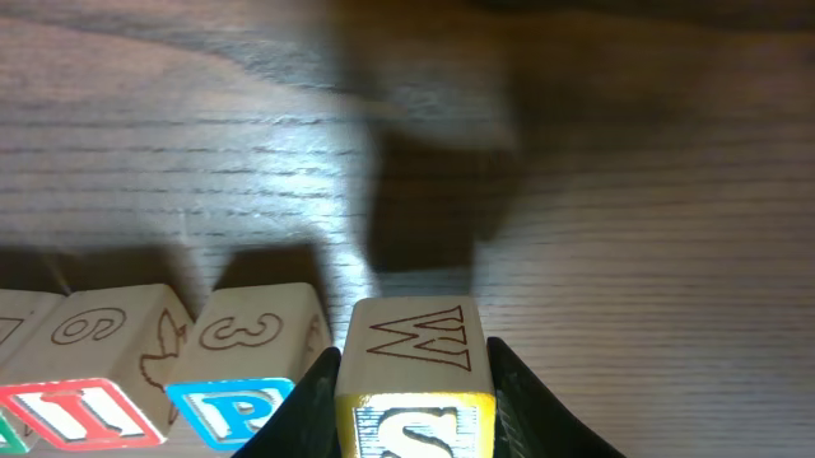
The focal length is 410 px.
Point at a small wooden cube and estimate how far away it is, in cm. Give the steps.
Position in the image: (414, 382)
Edge pixels: (339, 377), (490, 377)
Apparent size = 490 − 339 = 151 px
Actual size ≈ 2.9 cm
Depth = focal length × actual size ÷ apparent size = 410 × 2.9 ÷ 151 = 7.9 cm
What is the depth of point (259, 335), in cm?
10.1
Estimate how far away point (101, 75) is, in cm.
8.2
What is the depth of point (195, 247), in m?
0.11
